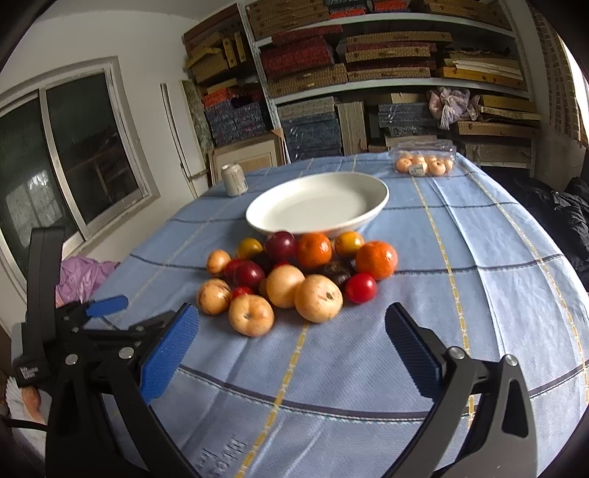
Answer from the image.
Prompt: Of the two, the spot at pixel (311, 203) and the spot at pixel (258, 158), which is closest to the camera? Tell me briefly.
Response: The nearer one is the spot at pixel (311, 203).

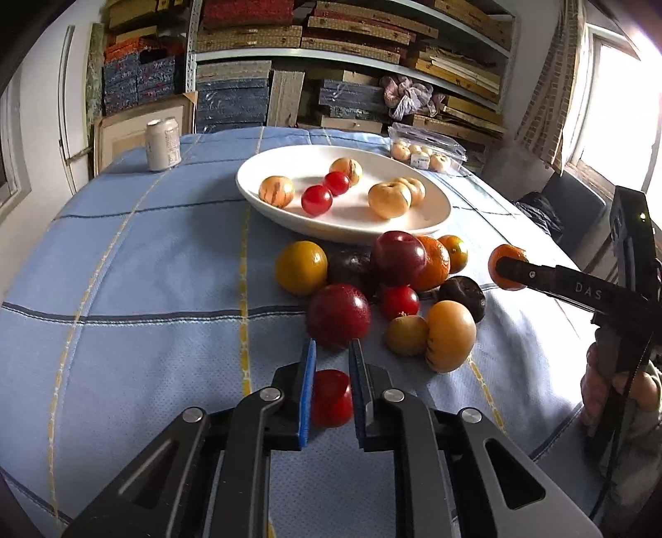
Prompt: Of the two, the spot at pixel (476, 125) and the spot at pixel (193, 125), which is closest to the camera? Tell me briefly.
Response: The nearer one is the spot at pixel (193, 125).

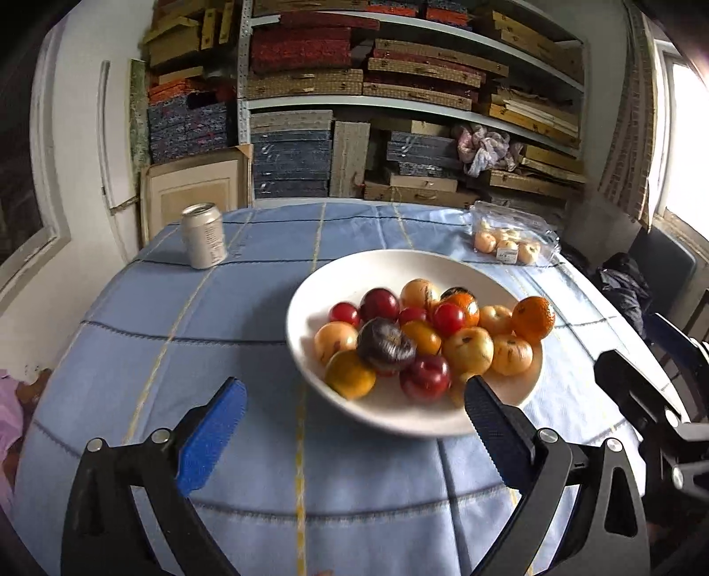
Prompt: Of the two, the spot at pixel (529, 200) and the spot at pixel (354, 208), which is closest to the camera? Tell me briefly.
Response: The nearer one is the spot at pixel (354, 208).

